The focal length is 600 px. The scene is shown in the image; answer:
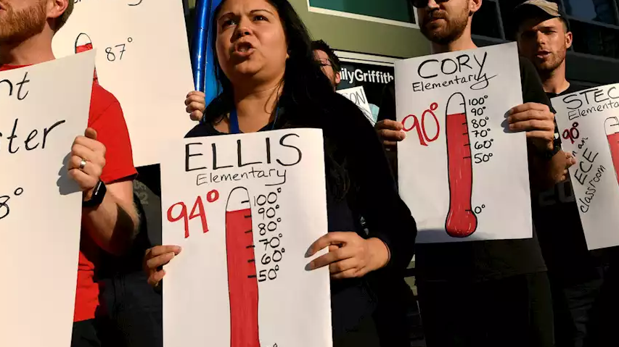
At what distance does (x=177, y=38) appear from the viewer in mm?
1997

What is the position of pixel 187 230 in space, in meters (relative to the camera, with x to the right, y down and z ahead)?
(-0.24, 0.11, 1.17)

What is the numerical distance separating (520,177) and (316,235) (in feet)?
2.32

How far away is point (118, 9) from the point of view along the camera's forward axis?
2.04m

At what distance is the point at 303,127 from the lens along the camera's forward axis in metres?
1.24

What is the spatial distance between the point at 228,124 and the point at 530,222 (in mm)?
804

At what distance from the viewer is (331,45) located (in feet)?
21.2

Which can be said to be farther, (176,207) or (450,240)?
(450,240)

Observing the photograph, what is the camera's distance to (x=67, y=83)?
3.89ft

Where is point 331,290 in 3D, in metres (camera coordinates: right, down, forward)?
(0.04, 0.24, 1.22)

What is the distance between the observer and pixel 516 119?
1628 mm

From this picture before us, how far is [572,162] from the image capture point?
1.99 meters

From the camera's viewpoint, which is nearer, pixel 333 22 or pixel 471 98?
pixel 471 98

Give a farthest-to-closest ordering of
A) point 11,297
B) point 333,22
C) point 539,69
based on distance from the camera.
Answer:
point 333,22 → point 539,69 → point 11,297

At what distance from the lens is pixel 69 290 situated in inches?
41.0

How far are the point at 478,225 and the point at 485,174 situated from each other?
0.14m

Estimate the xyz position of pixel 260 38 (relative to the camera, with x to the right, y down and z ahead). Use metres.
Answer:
(-0.12, -0.31, 1.38)

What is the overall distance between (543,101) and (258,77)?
0.93 m

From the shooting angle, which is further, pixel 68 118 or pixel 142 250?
pixel 142 250

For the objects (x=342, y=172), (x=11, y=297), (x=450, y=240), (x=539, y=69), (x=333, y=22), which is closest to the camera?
(x=11, y=297)

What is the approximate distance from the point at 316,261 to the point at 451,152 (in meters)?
0.71

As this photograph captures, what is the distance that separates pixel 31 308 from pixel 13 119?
0.40 meters

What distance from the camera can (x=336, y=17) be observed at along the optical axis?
6.57m
